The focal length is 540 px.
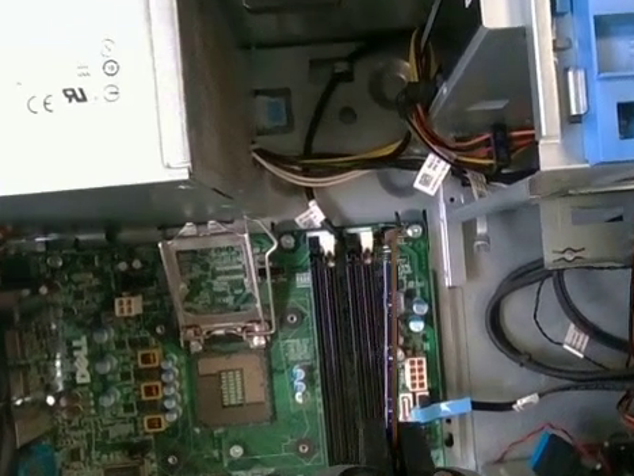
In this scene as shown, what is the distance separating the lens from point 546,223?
0.257 m

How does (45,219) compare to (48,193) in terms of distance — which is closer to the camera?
(48,193)

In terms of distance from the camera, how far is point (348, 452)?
0.293 m

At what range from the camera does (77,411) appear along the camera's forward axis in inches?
12.08

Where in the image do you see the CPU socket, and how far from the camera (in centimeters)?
[230,388], 30.2 centimeters

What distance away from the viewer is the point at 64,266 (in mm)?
311

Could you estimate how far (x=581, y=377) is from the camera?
0.283 m

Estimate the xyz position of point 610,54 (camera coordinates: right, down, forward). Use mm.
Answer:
(86, -54, 153)

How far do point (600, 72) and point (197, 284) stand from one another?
0.746 ft

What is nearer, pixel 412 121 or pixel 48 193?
pixel 48 193

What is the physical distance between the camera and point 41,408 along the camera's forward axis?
12.06 inches

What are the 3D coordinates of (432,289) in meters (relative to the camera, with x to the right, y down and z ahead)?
(0.067, 0.030, 0.302)

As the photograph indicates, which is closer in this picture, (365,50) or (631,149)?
(631,149)

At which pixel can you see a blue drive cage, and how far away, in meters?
[626, 49], 0.153 meters

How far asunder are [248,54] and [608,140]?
0.739 feet

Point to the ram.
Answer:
[392,334]

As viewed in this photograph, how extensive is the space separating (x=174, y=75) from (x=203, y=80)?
0.030 meters

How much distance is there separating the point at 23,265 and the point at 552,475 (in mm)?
305

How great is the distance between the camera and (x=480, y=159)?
27.8 cm

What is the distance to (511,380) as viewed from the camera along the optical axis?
1.018 feet
